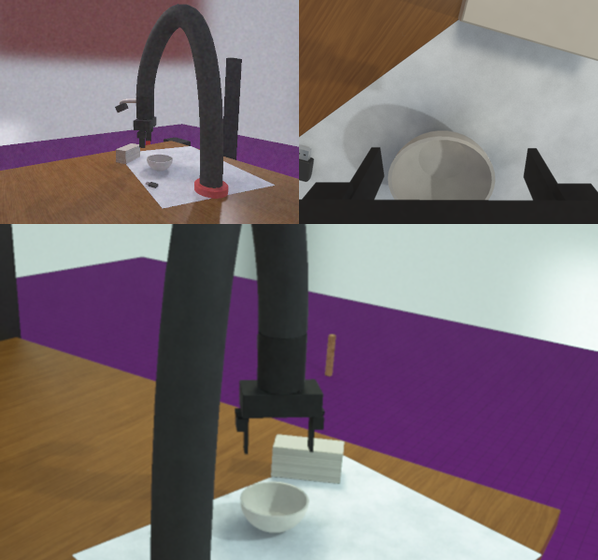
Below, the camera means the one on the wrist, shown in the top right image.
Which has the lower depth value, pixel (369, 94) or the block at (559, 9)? block at (559, 9)
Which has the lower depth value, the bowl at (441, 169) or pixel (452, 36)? pixel (452, 36)
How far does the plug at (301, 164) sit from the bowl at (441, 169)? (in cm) 13
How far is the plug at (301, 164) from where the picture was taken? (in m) 0.22
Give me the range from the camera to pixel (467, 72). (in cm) 20
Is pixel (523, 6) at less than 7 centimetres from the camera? no
